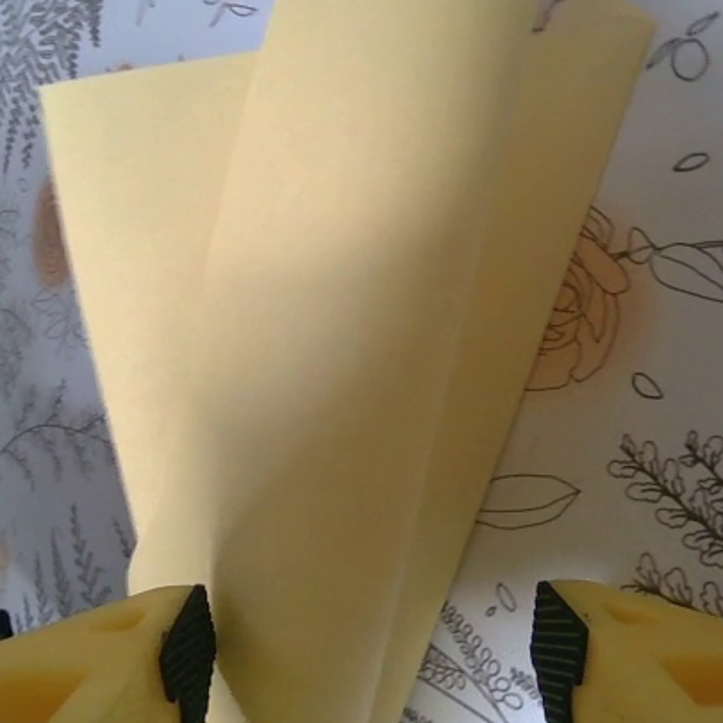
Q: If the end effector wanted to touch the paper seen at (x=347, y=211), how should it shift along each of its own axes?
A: Left: 0.3 cm, up: 5.0 cm and forward: 1.9 cm
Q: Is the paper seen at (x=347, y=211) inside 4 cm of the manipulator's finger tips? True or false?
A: False
